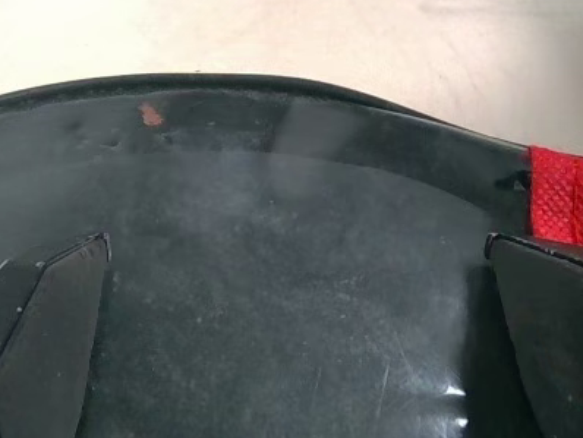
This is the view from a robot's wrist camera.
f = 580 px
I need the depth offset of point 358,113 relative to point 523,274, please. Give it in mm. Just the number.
31
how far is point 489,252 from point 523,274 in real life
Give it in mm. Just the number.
13
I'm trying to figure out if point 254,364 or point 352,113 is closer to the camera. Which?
point 254,364
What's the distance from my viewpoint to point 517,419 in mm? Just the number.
94
